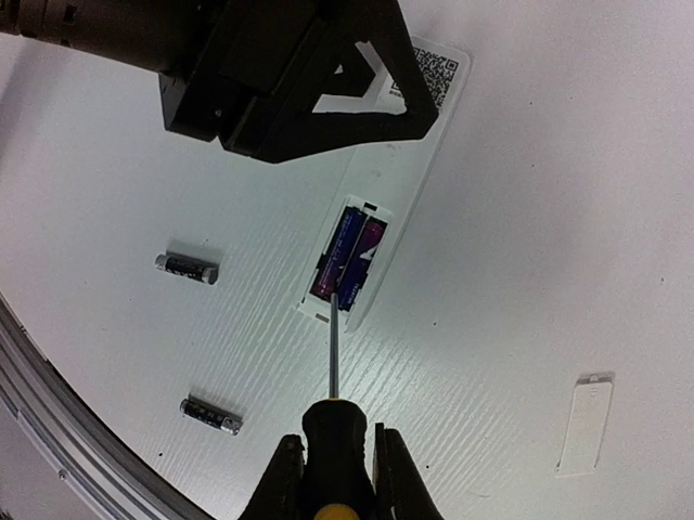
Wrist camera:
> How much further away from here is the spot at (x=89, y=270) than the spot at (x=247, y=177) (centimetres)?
approximately 3.7 centimeters
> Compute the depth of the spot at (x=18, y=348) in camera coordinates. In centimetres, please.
approximately 27.2 centimeters
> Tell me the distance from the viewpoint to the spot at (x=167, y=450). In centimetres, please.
approximately 23.5 centimeters
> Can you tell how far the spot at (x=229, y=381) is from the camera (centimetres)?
approximately 21.6 centimeters
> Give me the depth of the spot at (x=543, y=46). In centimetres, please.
approximately 16.1 centimeters
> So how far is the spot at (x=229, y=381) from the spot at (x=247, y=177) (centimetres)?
approximately 12.4 centimeters
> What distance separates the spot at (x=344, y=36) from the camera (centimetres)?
approximately 8.9 centimeters
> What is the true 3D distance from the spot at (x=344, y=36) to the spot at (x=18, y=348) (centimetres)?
approximately 40.0 centimeters
